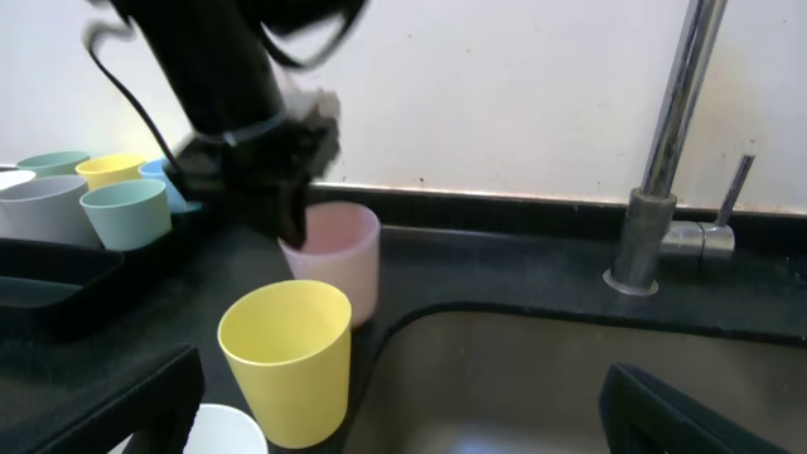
For the faucet and the green cup seen at (x=48, y=164) to be equally far from the camera by moving only the faucet, should the faucet go toward the camera or away from the camera? away from the camera
With y measured downward from the top of the image, whose center has the higher y number, the green cup seen at (x=48, y=164) or the faucet? the faucet
In a horizontally flipped, selfie-style version of this photo, is the white cup seen at (x=40, y=207) on the right or left? right
Setting something down next to the faucet but not between the faucet and the pink cup seen at (x=334, y=260), which side of the faucet should it go, left or right? right
Assuming the white cup seen at (x=40, y=207) and the yellow cup seen at (x=284, y=327) were identical in real size, which would cover more pixels, the yellow cup seen at (x=284, y=327) or the white cup seen at (x=40, y=207)? the yellow cup
If you stood facing the lens, would the pink cup seen at (x=334, y=260) be on your right compared to the faucet? yes
